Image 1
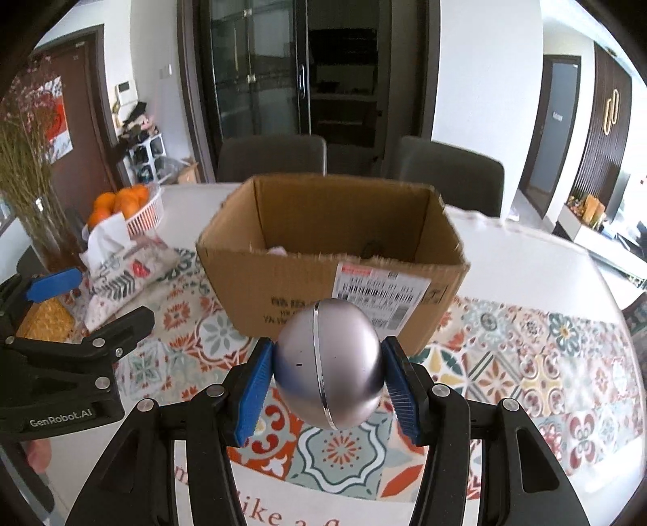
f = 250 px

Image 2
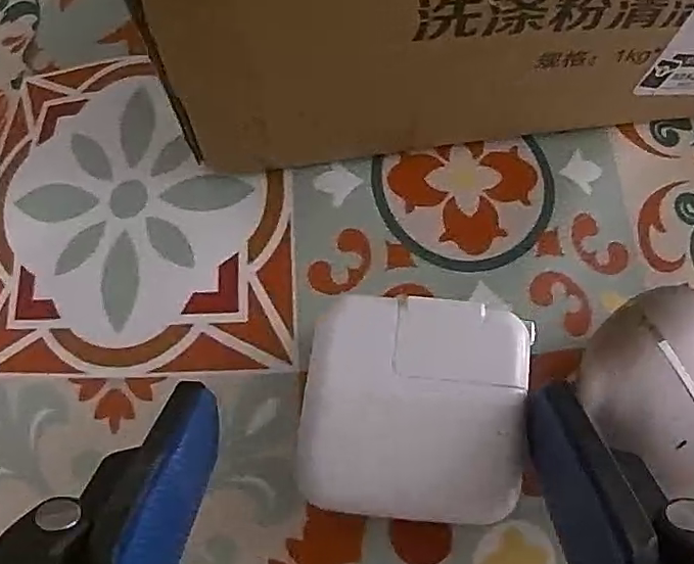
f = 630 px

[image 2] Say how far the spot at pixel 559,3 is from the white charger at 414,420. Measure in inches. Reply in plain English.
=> Somewhere around 3 inches.
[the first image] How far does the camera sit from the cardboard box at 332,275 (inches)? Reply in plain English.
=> The depth is 8 inches.
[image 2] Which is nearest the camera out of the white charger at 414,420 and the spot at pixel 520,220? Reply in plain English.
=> The white charger at 414,420 is in front.
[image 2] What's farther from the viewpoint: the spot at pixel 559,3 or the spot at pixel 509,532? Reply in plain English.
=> The spot at pixel 509,532 is farther.
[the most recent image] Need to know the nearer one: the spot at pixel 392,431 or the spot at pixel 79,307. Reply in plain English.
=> The spot at pixel 392,431.
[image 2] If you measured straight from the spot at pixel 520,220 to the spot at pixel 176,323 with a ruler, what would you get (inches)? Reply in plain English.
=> 4 inches
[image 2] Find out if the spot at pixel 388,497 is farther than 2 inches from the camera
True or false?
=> true
